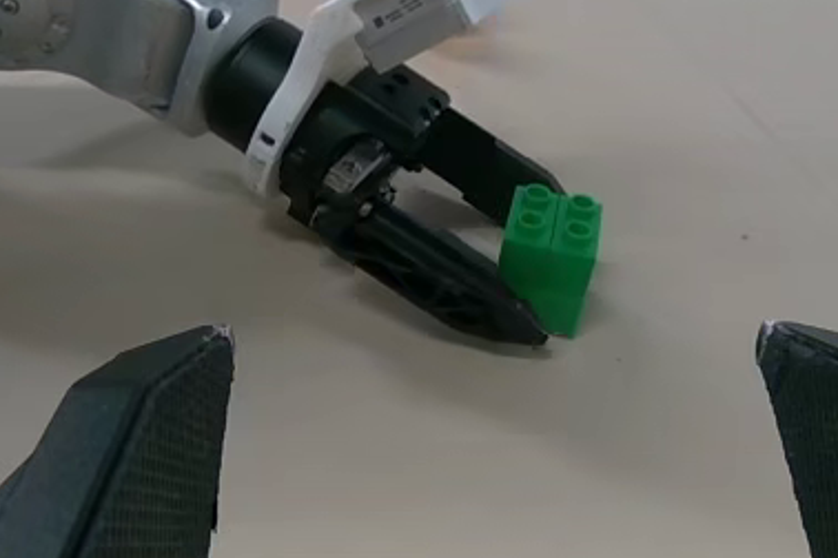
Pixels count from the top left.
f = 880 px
### I'm about to grab the green studded plastic cube at (550, 231). How wide is it? A rough figure will do.
0.03 metres

### Can you tell how far the green studded plastic cube at (550, 231) is from the camera? A rough figure will do.
0.27 metres

